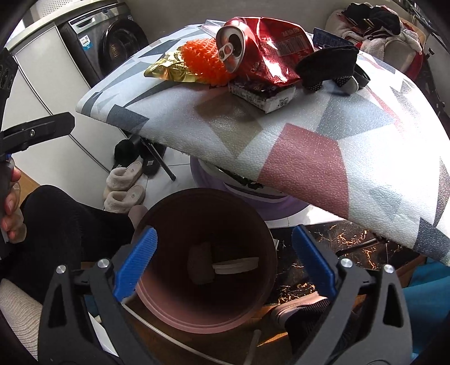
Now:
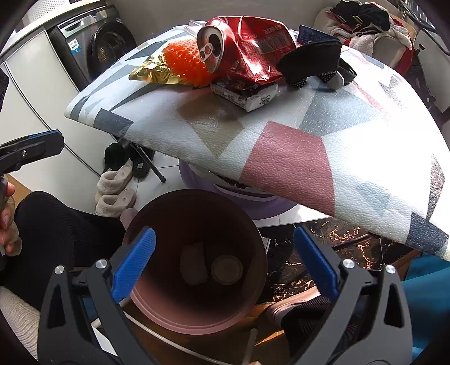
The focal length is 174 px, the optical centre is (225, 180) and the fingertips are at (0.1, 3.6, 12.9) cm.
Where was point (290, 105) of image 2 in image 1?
[307, 108]
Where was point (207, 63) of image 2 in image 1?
[226, 63]
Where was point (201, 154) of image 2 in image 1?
[219, 153]
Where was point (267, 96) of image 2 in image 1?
[285, 98]
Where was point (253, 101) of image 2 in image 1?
[272, 102]
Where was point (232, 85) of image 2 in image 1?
[250, 86]
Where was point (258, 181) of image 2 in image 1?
[276, 182]
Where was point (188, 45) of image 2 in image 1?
[206, 44]
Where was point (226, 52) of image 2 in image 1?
[247, 53]
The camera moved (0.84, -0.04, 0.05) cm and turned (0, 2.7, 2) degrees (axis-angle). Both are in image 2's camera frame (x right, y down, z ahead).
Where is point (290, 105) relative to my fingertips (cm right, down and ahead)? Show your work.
Same point in image 1: (307, 108)
Lens distortion: too large to triangulate
Depth by eye ≈ 17.0 cm
Right of the camera ≈ 7.3 cm
Down from the camera ≈ -8.4 cm
Offset = (right, down, depth) - fingertips = (7.3, -8.4, 17.0) - (0.1, 3.6, 12.9) = (7.2, -12.0, 4.1) cm
Between the fingers? no
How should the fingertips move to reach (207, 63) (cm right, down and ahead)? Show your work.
Same point in image 1: (226, 63)
Lens distortion: too large to triangulate
Depth by eye ≈ 14.6 cm
Right of the camera ≈ -1.8 cm
Down from the camera ≈ -11.8 cm
Offset = (right, down, depth) - fingertips = (-1.8, -11.8, 14.6) - (0.1, 3.6, 12.9) = (-1.9, -15.4, 1.7) cm
Between the fingers? no
